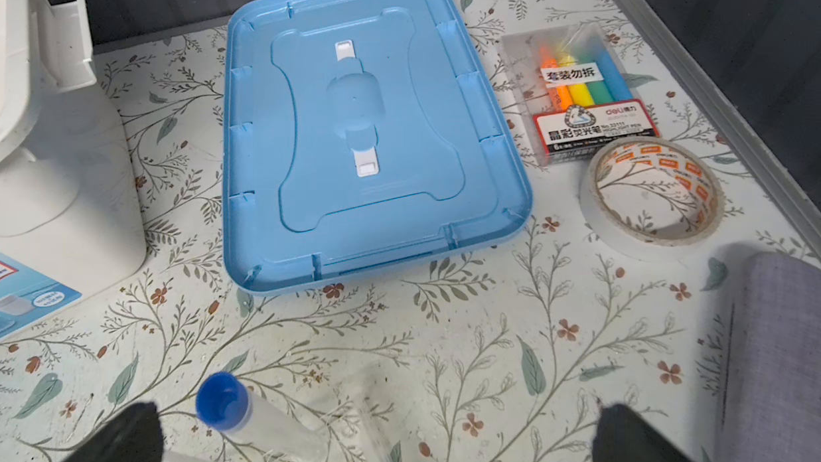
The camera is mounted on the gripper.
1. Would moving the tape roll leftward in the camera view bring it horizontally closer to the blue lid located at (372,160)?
yes
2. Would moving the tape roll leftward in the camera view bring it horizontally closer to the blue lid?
yes
